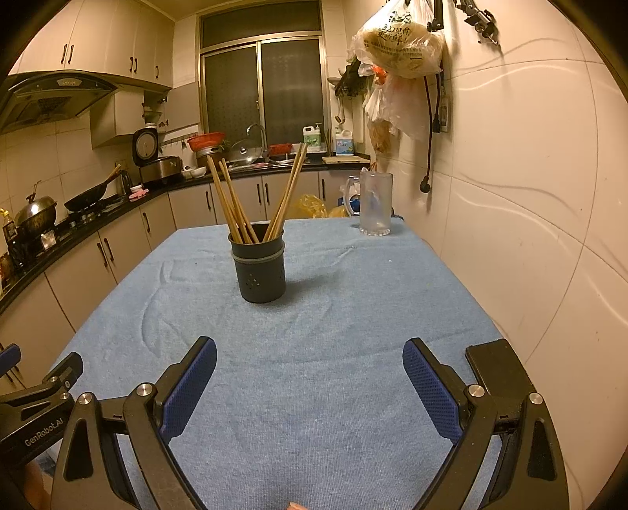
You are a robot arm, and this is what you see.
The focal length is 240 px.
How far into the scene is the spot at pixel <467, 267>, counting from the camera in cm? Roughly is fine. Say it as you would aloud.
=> fifty-three centimetres
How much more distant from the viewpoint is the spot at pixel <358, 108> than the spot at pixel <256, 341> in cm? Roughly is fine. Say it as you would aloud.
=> one hundred ten centimetres
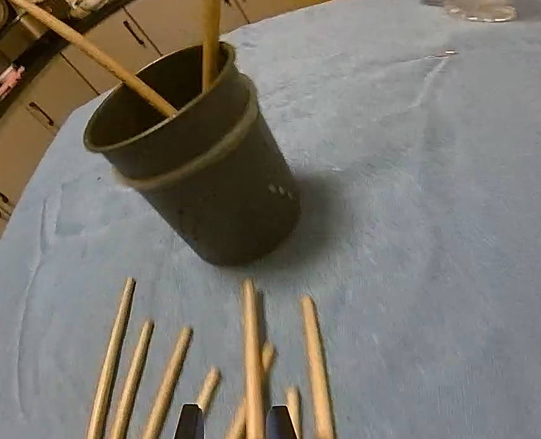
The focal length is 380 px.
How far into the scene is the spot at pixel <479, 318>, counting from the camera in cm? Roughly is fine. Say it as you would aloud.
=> fourteen centimetres
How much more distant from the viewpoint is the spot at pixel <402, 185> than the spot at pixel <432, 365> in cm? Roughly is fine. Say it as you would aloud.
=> seven centimetres
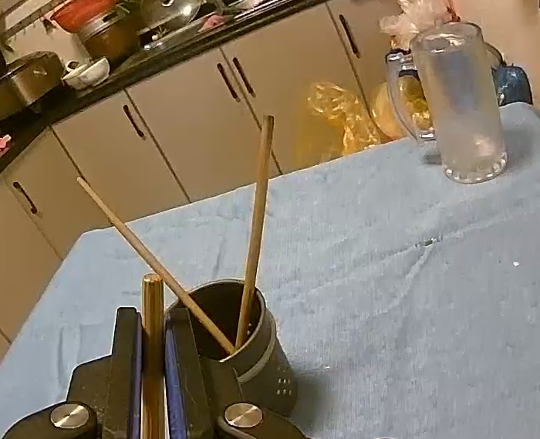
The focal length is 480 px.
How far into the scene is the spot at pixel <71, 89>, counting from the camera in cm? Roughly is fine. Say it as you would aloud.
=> one hundred sixty-seven centimetres
